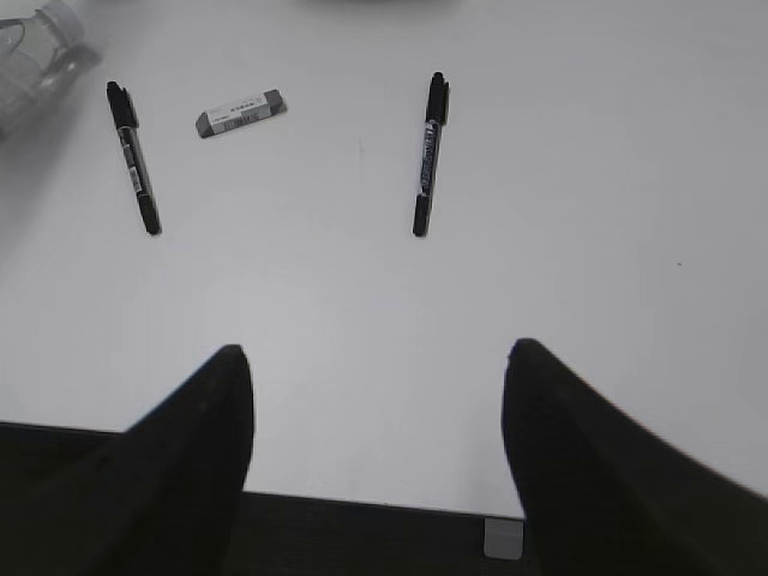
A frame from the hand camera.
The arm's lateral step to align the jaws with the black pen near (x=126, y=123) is 175 millimeters to the left.
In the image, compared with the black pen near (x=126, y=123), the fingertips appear lower.
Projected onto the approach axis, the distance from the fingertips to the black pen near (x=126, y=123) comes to 334 millimeters.
